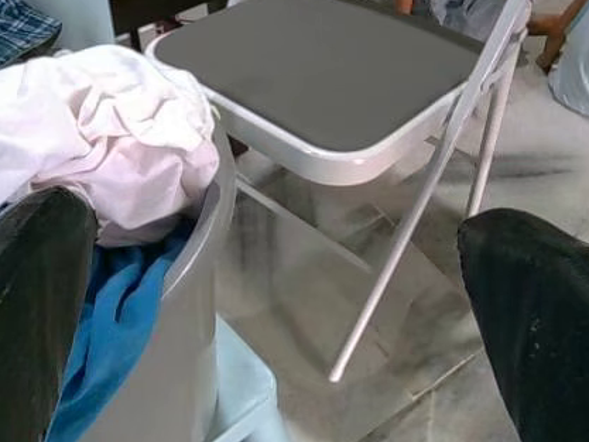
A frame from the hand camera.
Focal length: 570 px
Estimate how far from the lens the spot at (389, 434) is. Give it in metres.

0.849 m

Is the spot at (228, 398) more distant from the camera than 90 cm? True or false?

False

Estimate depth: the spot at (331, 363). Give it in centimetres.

91.3 cm

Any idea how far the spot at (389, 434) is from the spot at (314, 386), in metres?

0.128 m

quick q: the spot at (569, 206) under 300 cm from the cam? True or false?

True

